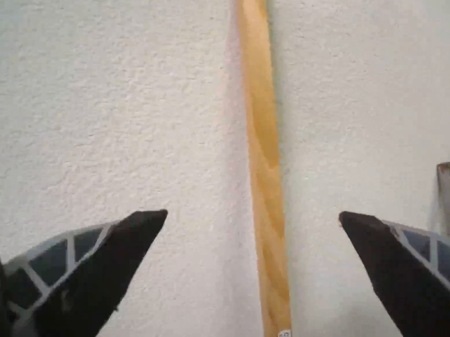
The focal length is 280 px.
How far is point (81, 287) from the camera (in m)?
0.068
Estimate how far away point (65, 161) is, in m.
0.201
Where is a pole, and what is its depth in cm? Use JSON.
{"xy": [259, 105], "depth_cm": 21.3}
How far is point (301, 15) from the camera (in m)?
0.261
